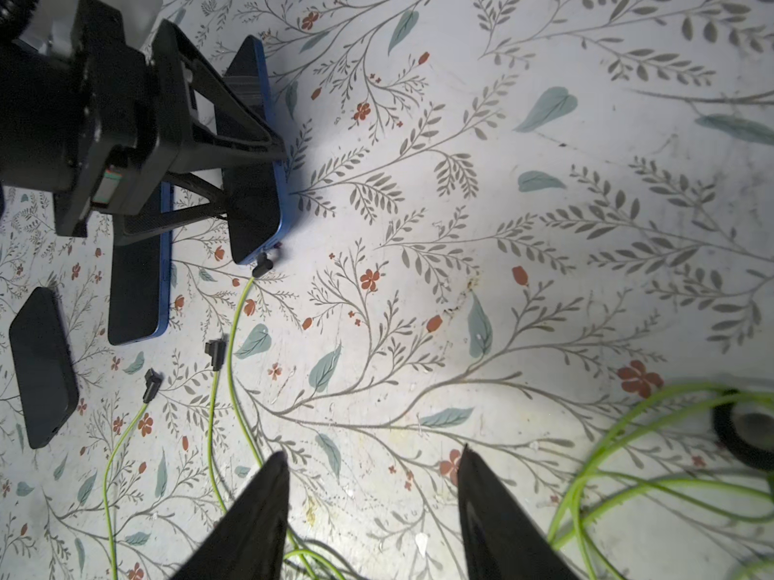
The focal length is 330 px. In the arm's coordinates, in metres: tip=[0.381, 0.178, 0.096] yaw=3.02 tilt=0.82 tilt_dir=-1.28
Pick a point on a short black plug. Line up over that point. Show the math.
Short black plug: at (263, 263)
Where the gripper would land: (443, 433)
Error right in the picture ≈ -0.119 m
Error up in the picture ≈ 0.097 m
Picture right, in the arm's axes = (cos(yaw), sin(yaw)) = (cos(3.02), sin(3.02)) = (-0.993, 0.121)
Picture up, in the arm's axes = (-sin(yaw), cos(yaw)) = (-0.121, -0.993)
Move = error right * picture right + error up * picture up = -0.119 * (-0.993, 0.121) + 0.097 * (-0.121, -0.993) = (0.106, -0.111) m
New position = tip + move = (0.381, 0.178) + (0.106, -0.111) = (0.487, 0.067) m
Length of the move = sqrt(0.106^2 + (-0.111)^2) = 0.153 m
Lined up to begin with (within 0.02 m)? 0.153 >= 0.02, so no
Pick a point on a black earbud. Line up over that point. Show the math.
Black earbud: at (758, 439)
Where the gripper would land: (443, 433)
Error right in the picture ≈ 0.119 m
Error up in the picture ≈ 0.006 m
Picture right, in the arm's axes = (cos(yaw), sin(yaw)) = (cos(3.02), sin(3.02)) = (-0.993, 0.121)
Picture up, in the arm's axes = (-sin(yaw), cos(yaw)) = (-0.121, -0.993)
Move = error right * picture right + error up * picture up = 0.119 * (-0.993, 0.121) + 0.006 * (-0.121, -0.993) = (-0.119, 0.008) m
New position = tip + move = (0.381, 0.178) + (-0.119, 0.008) = (0.262, 0.186) m
Length of the move = sqrt((-0.119)^2 + 0.008^2) = 0.119 m
Lined up to begin with (within 0.02 m)? 0.119 >= 0.02, so no
